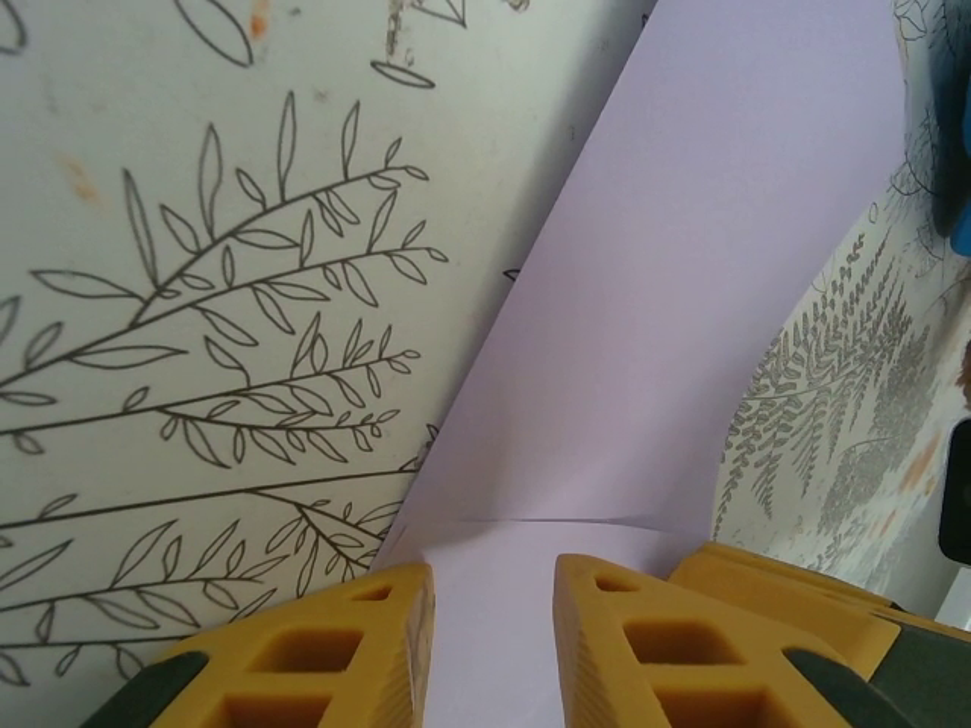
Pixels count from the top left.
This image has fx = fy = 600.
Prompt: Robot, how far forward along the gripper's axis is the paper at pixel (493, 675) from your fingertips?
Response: 1.0 cm

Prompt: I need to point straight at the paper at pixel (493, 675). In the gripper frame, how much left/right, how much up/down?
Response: right 0.1 cm, down 3.4 cm

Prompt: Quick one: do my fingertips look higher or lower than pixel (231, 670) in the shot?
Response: higher

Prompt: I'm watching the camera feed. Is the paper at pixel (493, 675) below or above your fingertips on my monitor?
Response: below

